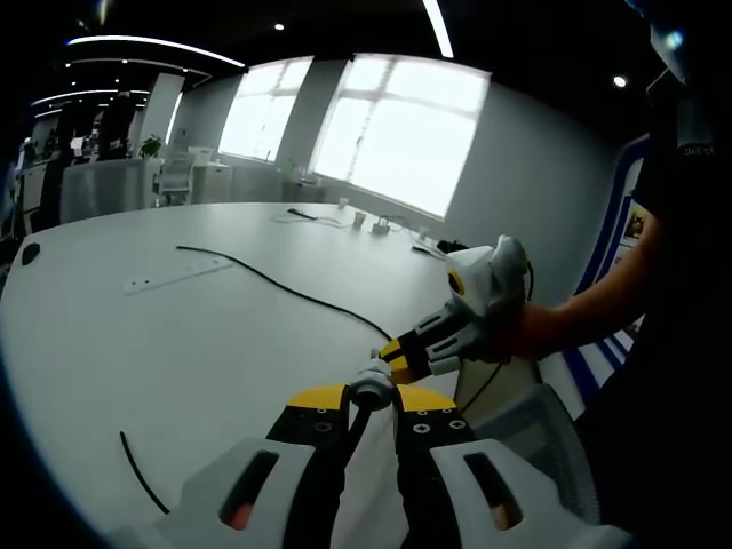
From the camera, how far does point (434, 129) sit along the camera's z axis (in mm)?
2166

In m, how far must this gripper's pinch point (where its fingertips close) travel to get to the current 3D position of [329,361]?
0.28

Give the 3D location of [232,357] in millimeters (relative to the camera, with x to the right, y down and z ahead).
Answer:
(-205, 120, 306)

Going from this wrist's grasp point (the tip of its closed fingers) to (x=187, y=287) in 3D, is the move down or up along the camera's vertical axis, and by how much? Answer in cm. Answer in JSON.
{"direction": "up", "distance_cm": 3.7}

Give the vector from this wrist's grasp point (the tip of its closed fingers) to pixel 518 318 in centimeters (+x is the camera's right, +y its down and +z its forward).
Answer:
(15.1, -1.6, 9.8)

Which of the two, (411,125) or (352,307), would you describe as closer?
(352,307)

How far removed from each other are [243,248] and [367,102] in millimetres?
2733

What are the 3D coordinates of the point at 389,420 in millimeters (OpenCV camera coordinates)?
(28, 204, 301)

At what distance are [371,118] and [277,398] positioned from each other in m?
2.99

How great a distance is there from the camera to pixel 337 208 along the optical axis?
1833 mm

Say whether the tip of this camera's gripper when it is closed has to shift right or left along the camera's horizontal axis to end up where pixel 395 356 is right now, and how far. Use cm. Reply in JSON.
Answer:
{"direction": "right", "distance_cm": 2.5}

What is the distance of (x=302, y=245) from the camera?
832 millimetres

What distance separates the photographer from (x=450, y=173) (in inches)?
87.28

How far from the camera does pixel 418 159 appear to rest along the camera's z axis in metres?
2.33

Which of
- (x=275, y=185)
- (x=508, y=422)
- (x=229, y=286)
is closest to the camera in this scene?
(x=508, y=422)

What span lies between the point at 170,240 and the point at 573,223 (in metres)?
2.86

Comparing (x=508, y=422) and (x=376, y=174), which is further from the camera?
(x=376, y=174)

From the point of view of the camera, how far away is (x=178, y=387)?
0.709 ft

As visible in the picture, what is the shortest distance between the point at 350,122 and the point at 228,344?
3028 mm

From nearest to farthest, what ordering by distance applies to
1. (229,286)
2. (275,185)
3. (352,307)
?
(229,286)
(352,307)
(275,185)

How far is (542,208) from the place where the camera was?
182.5 centimetres

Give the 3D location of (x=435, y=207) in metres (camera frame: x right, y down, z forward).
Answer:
(0.677, -0.720, 2.370)

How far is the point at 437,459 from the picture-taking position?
2.05 inches

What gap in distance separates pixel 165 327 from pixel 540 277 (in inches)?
103.88

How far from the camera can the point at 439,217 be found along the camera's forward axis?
2.33 metres

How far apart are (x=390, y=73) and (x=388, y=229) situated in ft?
7.49

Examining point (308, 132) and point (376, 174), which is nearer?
point (376, 174)
